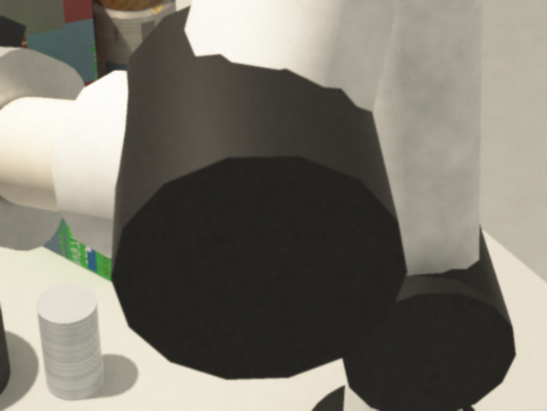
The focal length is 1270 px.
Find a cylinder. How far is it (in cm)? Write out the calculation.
Pixel: (70, 341)
Endpoints: (64, 283), (78, 400)
Size in the image = √((78 - 64)² + (400 - 283)²) = 118 px
Real size ≈ 8.7 cm
Depth = focal length × real size / size in the image = 1270 × 8.7 / 118 = 93.6 cm
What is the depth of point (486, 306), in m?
0.704
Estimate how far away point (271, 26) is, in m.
0.445
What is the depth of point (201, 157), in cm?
40.4
